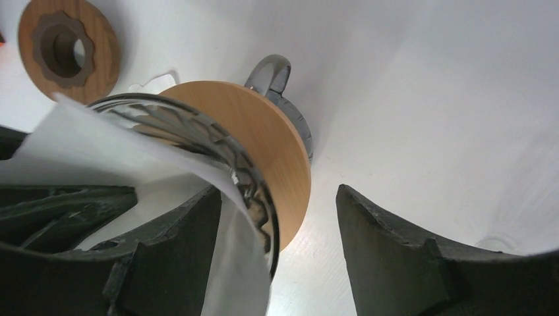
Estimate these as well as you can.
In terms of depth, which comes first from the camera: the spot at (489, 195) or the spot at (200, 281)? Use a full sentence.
Of the spot at (200, 281) and the spot at (489, 195), the one nearer the lens is the spot at (200, 281).
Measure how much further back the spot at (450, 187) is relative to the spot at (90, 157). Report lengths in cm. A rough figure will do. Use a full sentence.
With the spot at (90, 157) set to zero depth, the spot at (450, 187) sits at 14 cm.
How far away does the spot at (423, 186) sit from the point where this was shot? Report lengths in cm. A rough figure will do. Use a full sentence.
The spot at (423, 186) has a depth from the camera of 25 cm.
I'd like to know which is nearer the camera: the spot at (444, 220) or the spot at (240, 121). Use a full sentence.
Of the spot at (444, 220) and the spot at (240, 121), the shallower in depth is the spot at (240, 121).
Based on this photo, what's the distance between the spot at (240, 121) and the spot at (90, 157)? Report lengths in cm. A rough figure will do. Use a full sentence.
The spot at (90, 157) lies at a distance from the spot at (240, 121) of about 7 cm.
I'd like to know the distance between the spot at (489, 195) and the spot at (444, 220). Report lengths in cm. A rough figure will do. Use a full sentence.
The segment joining the spot at (489, 195) and the spot at (444, 220) has a length of 4 cm.
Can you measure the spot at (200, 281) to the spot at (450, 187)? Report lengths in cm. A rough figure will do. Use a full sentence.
The straight-line distance between the spot at (200, 281) and the spot at (450, 187) is 23 cm.
